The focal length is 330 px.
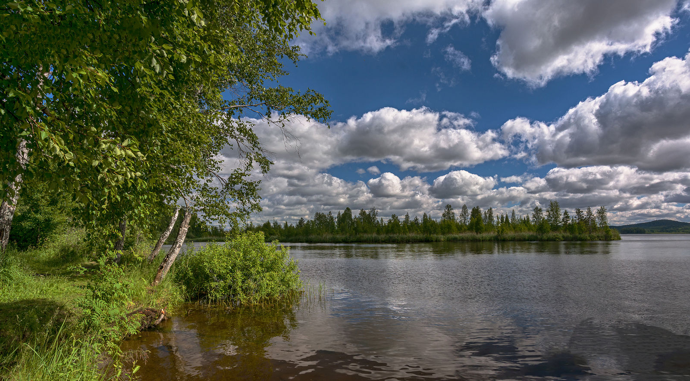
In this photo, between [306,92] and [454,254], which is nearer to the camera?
[306,92]

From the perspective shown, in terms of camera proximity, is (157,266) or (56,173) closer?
(56,173)

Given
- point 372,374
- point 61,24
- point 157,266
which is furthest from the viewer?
point 157,266

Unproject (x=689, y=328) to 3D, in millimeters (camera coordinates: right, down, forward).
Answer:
(12914, 5183, 12297)

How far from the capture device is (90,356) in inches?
279

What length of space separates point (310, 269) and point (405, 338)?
20.8m

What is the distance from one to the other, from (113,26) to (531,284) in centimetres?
2508

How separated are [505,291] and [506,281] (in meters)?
3.81

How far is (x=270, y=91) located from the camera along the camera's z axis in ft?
49.7

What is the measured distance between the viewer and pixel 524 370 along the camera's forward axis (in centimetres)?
888

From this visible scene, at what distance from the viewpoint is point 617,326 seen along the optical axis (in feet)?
41.4

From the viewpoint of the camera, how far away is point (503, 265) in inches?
1293

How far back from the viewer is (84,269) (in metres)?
7.91

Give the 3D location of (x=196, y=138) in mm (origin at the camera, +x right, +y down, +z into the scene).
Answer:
(-4242, -1480, 9336)

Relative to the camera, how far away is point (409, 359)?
31.0 ft

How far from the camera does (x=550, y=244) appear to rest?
74.8m

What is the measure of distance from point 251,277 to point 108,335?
7.78 meters

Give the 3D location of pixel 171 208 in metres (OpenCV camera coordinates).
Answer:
(-5.05, 0.53, 9.53)

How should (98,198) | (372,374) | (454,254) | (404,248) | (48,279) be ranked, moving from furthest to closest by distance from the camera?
1. (404,248)
2. (454,254)
3. (48,279)
4. (372,374)
5. (98,198)

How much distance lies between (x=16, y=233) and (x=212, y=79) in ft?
81.1

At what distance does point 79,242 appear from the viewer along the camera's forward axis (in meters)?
21.7

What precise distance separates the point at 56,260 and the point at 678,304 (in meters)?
33.5

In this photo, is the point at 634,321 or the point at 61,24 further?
the point at 634,321
